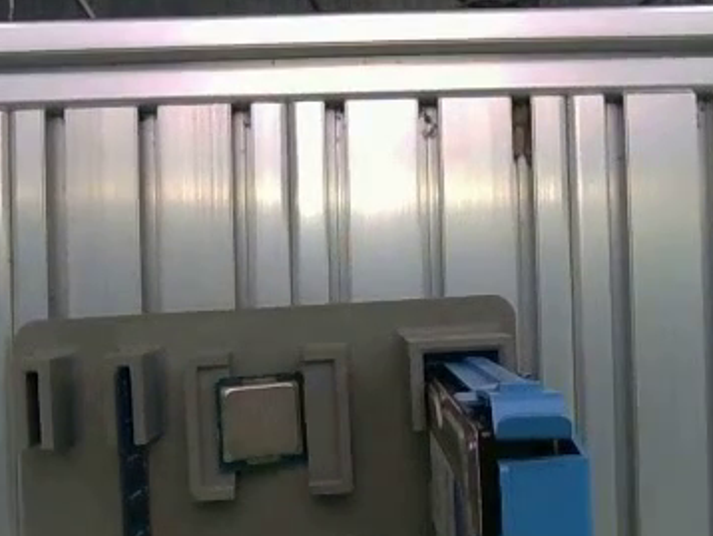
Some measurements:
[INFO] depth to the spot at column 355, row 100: 339 millimetres
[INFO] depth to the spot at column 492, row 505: 177 millimetres
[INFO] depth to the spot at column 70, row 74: 339 millimetres
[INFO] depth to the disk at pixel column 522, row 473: 175 millimetres
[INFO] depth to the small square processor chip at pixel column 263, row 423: 317 millimetres
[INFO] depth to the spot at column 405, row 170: 338 millimetres
